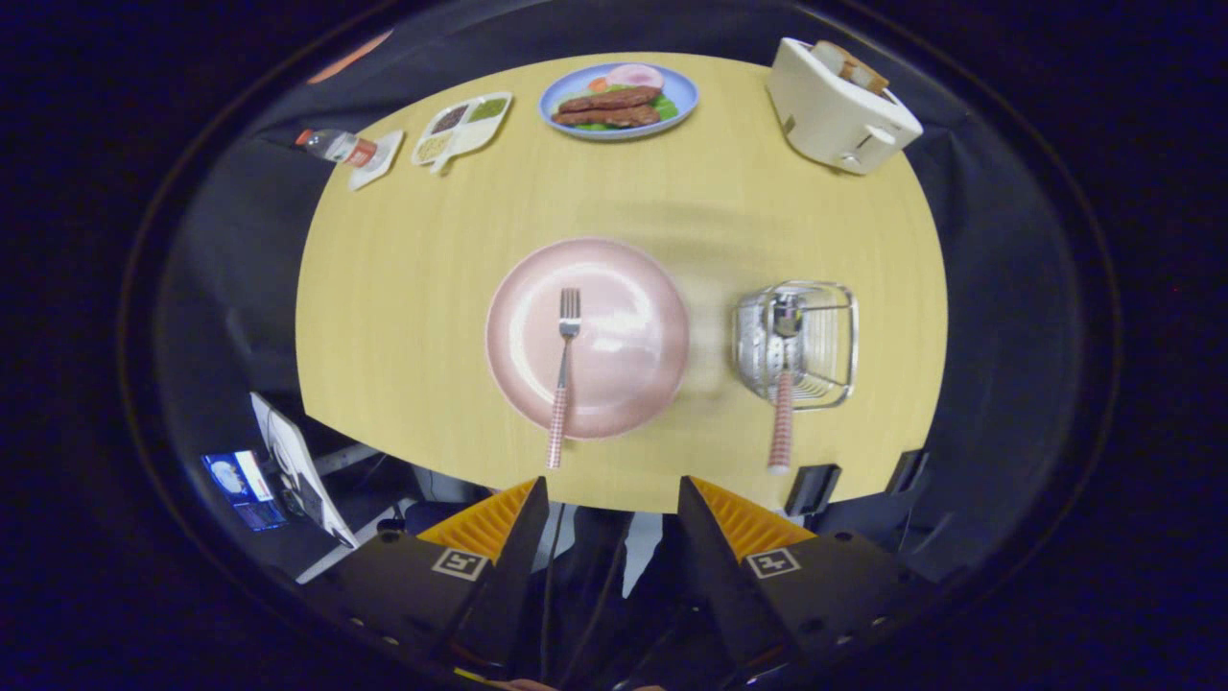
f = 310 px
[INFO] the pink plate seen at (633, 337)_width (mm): 194
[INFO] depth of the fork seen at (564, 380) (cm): 28.7
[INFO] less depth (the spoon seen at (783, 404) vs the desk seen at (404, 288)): spoon
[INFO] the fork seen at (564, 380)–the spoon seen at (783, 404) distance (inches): 7.6
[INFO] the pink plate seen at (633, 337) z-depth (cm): 28.8
